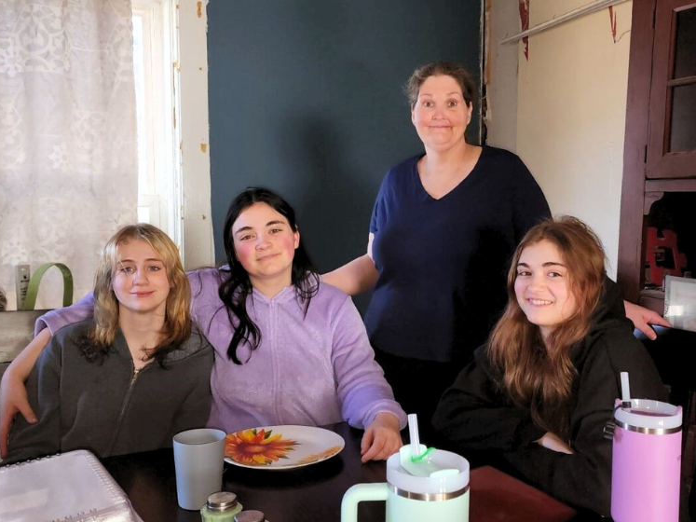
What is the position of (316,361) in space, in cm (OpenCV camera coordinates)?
(-7, 21, 138)

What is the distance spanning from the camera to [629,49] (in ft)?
7.51

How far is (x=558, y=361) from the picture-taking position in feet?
3.70

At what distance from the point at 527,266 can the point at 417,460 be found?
0.63 meters

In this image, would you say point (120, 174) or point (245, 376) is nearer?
point (245, 376)

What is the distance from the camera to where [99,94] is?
2.32 m

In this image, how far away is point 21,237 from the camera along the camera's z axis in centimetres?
227

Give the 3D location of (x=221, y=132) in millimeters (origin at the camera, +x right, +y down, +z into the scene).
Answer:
(-473, -480, 2434)

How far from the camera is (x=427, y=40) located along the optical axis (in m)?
2.81

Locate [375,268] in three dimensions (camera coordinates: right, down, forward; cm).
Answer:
(8, 2, 190)

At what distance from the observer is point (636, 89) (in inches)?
79.8

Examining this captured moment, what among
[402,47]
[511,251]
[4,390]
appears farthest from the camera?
[402,47]

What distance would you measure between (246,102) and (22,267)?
976mm

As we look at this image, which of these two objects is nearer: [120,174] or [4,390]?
[4,390]

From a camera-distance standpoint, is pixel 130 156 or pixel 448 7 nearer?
pixel 130 156

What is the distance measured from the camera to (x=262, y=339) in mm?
1364

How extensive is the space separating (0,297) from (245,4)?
1339mm

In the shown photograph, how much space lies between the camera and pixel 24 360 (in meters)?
1.33

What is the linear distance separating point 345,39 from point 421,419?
67.9 inches

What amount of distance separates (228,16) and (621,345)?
193 centimetres

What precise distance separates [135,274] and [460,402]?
2.35ft

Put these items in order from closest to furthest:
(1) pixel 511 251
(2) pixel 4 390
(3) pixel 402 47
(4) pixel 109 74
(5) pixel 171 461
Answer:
1. (5) pixel 171 461
2. (2) pixel 4 390
3. (1) pixel 511 251
4. (4) pixel 109 74
5. (3) pixel 402 47

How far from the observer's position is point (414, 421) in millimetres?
689
